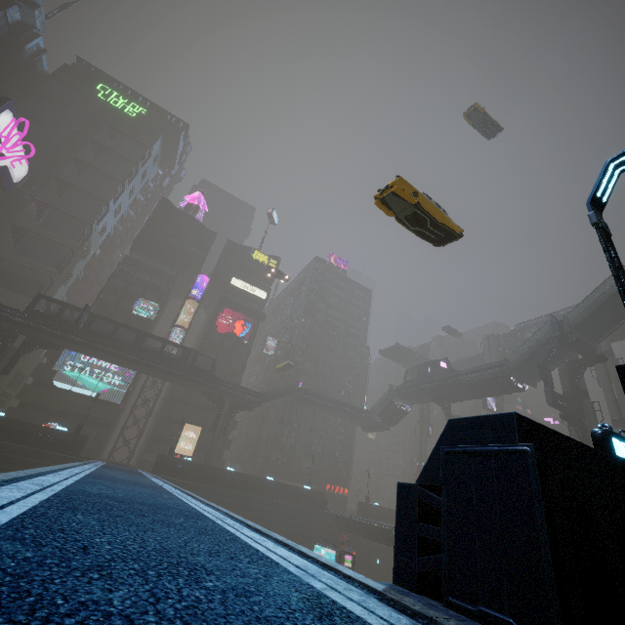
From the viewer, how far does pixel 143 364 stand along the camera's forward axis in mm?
39906

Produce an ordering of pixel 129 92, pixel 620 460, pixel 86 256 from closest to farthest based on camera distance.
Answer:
pixel 620 460 < pixel 86 256 < pixel 129 92

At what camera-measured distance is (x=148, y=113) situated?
7188 centimetres

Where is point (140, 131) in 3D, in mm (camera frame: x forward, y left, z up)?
(69000, 38058, 39998)

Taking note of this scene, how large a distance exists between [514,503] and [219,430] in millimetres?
45122

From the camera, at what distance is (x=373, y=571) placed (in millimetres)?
44188

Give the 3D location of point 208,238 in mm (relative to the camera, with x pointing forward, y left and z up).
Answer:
(62906, 20936, 14842)

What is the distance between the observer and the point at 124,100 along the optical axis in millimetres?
69938

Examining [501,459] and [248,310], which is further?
[248,310]

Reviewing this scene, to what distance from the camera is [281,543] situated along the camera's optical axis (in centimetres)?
534

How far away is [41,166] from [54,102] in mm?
16822

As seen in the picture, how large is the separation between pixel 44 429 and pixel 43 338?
11.2 metres

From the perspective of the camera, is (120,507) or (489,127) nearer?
(120,507)

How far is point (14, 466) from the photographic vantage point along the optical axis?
30.3 meters

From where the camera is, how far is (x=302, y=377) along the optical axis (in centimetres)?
6238

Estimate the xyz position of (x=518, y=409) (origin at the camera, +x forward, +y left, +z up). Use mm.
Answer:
(75500, -49665, -23476)

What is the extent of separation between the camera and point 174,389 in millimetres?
49438

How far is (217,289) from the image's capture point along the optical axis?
6475cm

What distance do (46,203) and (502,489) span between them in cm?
7319

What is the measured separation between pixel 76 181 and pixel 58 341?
3709 centimetres

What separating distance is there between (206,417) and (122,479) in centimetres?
4103

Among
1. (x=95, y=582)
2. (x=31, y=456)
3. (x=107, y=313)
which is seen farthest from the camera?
(x=107, y=313)
